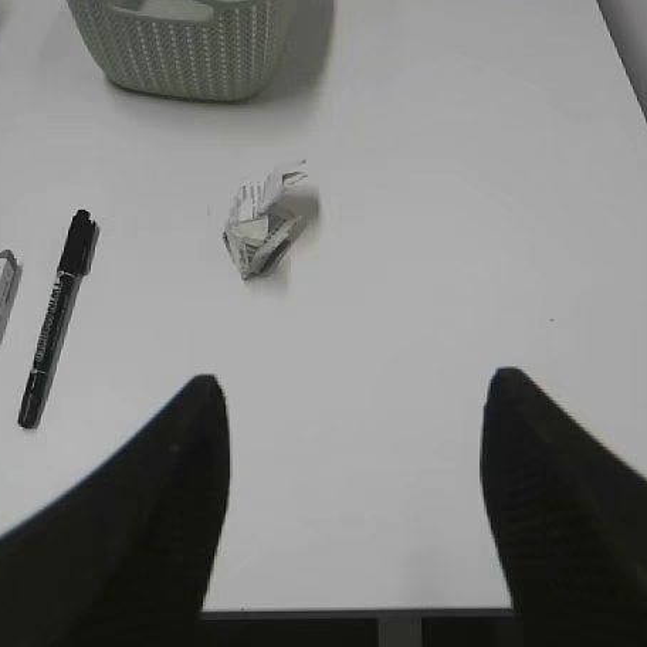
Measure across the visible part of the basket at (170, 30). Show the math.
Actual span ≈ 13.5 cm
Edge pixels: (80, 33), (287, 33)
Span in the image = 287 - 80 = 207 px
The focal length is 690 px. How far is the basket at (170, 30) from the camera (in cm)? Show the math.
Distance = focal length · actual span / span in the image = 690 · 13.5 / 207 = 45.0 cm
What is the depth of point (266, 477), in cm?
34.2
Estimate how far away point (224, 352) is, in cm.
38.2
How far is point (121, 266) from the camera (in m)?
0.410
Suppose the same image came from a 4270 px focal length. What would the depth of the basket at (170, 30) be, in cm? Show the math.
Distance = focal length · actual span / span in the image = 4270 · 13.5 / 207 = 278.5 cm
